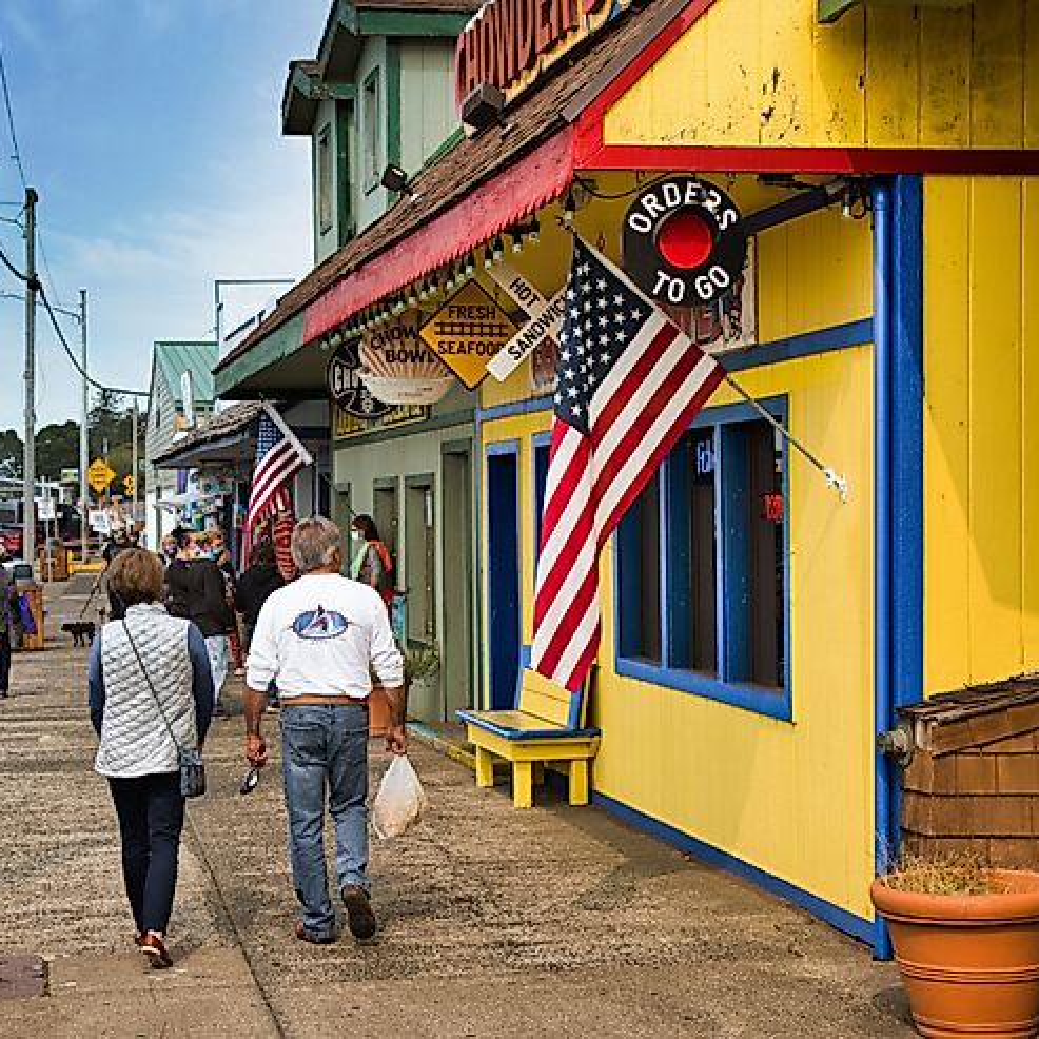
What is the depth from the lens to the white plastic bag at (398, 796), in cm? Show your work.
Edge pixels: (406, 755), (378, 839)
Physical span parallel to the image plane ≈ 38.6 cm
Span in pixels = √((406 − 378)² + (839 − 755)²) = 89 px
Focal length ≈ 1960 px
Depth = focal length × physical span / span in pixels = 1960 × 38.6 / 89 = 850.1 cm
